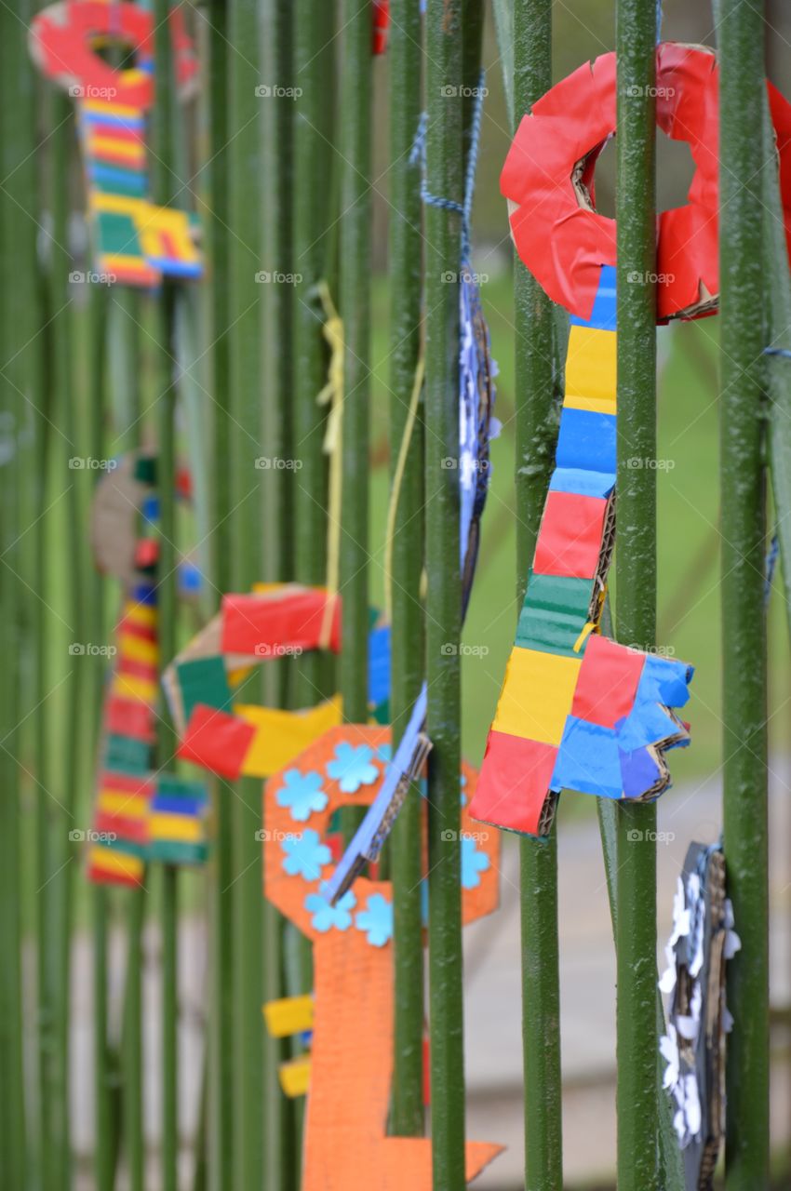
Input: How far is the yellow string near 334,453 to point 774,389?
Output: A string stretched from the yellow string near 334,453 to point 774,389 would measure 35.3 centimetres.
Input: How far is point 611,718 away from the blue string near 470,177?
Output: A straight line from point 611,718 to the blue string near 470,177 would be 28.2 centimetres long.
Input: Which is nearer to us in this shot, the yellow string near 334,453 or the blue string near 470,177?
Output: In this photo, of the yellow string near 334,453 and the blue string near 470,177, the one closer to the camera is the blue string.
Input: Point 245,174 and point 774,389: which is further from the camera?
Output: Between point 774,389 and point 245,174, the one that lies farther from the camera is point 245,174.
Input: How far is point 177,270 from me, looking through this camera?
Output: The distance from the camera to point 177,270 is 128.2 centimetres.
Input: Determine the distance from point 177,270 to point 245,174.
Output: Measured point to point, point 177,270 and point 245,174 are 15.6 centimetres apart.
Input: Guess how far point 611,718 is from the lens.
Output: From the lens, point 611,718 is about 79.4 centimetres away.
